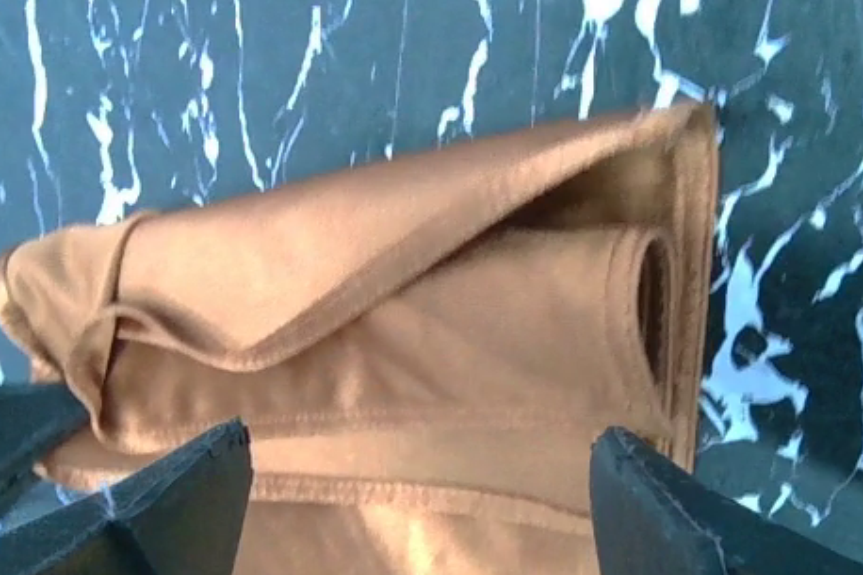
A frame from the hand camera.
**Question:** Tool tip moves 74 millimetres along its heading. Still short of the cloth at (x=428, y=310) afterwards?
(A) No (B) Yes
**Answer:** A

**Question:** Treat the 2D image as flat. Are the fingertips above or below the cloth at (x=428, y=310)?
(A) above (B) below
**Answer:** B

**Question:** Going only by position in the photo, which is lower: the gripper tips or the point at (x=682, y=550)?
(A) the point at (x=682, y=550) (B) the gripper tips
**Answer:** A

